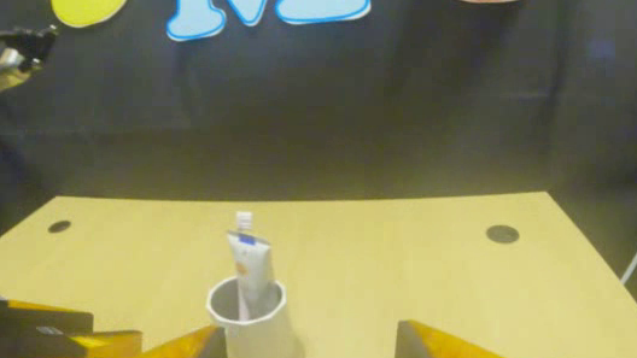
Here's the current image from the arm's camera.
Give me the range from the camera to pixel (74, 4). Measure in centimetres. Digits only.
63.4
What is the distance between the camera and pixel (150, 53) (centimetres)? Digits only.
66.4
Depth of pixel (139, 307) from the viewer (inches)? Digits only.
17.9
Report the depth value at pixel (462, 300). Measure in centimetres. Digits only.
44.1
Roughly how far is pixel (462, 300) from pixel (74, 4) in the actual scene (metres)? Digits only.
0.946
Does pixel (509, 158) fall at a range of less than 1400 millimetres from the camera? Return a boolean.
True
